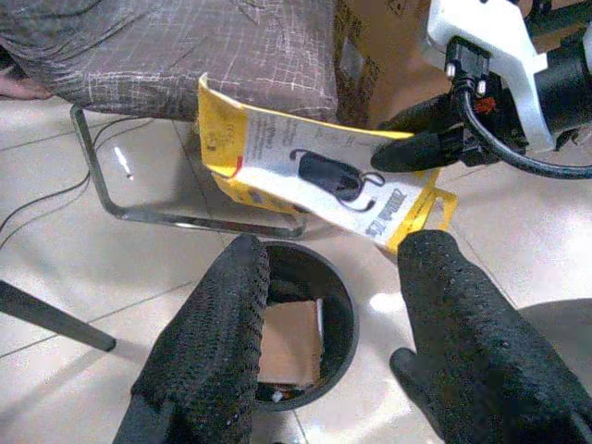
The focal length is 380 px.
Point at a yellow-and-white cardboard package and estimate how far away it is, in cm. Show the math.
Position in the image: (268, 157)
Endpoints: (200, 134), (453, 208)
Span in pixels = √((453 − 200)² + (208 − 134)²) = 264 px
Real span ≈ 18.8 cm
Distance from the camera = focal length × real span ÷ span in pixels = 380 × 18.8 ÷ 264 = 27.1 cm
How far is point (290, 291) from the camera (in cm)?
74.3
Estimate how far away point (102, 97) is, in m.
0.535
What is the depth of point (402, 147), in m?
0.232
